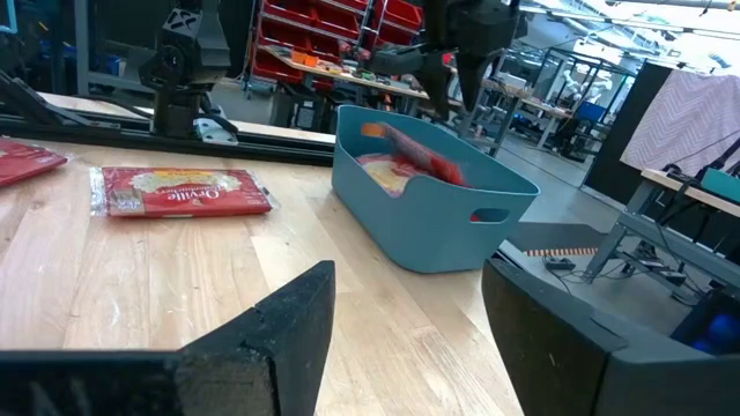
camera to the spot at pixel (267, 130) longer than camera to the spot at pixel (167, 228)? -> Yes.
Is it the case that the spot at pixel (282, 240) is closer to the camera than the spot at pixel (694, 172)? -> Yes.
depth from camera for the spot at pixel (663, 242)
Measure in millimetres. Number only. -> 2308
Figure out the depth difference between the spot at pixel (197, 156) and the closer spot at pixel (219, 310)
Measure in millimetres. Number only. -> 224
